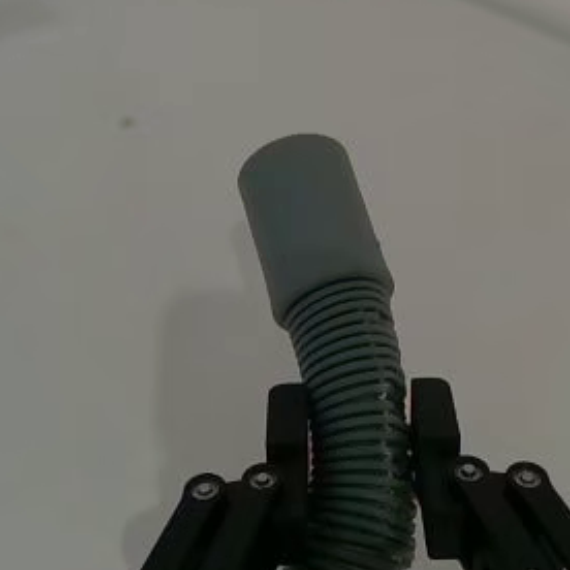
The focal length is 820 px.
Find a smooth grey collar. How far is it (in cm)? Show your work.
Position in the image: (310, 224)
Edges: (254, 239), (365, 208)
Size in the image = sqrt((365 - 254)^2 + (239 - 208)^2) = 115 px
Actual size: about 2.6 cm
Distance from the camera = focal length * actual size / size in the image = 820 * 2.6 / 115 = 18.5 cm
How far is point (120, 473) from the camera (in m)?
0.25
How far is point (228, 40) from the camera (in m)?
0.36
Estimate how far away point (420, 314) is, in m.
0.30
